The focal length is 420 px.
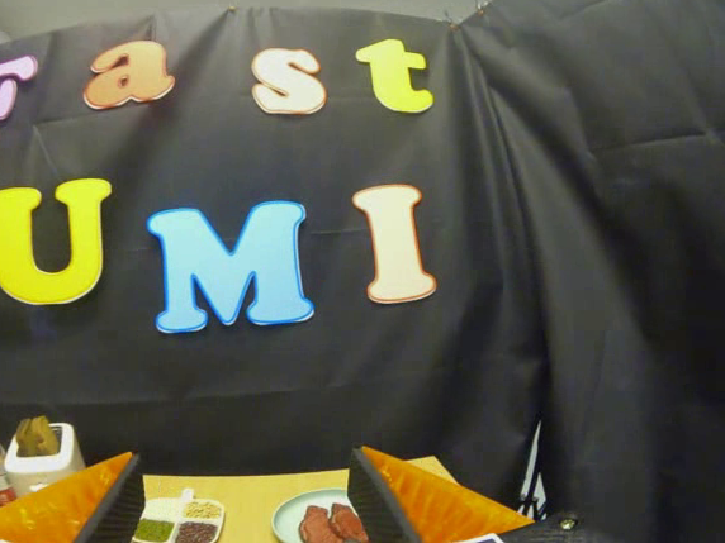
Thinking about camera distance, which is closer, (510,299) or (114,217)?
(114,217)

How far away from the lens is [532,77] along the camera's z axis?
943 mm

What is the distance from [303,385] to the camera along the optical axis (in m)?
0.863

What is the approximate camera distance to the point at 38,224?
0.677 m

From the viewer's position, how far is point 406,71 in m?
1.045

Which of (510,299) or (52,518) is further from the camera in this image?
(510,299)

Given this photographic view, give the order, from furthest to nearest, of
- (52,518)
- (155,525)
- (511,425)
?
1. (511,425)
2. (155,525)
3. (52,518)

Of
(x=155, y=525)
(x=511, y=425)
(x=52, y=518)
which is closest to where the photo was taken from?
(x=52, y=518)

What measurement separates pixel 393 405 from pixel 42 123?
1139mm

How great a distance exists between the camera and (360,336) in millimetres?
906

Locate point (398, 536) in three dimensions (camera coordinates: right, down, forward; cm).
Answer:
(1.6, 7.9, 8.8)

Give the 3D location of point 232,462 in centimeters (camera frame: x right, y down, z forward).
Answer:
(-26.9, 49.6, 80.1)

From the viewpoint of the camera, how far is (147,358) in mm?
757

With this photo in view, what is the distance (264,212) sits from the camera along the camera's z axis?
86.7 centimetres

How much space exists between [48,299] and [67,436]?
34.9cm

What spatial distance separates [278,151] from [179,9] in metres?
0.602

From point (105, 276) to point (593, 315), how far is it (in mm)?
1076

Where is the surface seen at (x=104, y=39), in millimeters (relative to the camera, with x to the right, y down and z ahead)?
(-614, -727, 757)

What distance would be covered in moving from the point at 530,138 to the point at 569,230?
0.304 m

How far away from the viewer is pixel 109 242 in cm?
74.3

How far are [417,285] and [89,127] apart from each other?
34.47 inches

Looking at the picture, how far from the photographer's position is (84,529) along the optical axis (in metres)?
0.064

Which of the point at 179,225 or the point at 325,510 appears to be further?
the point at 179,225
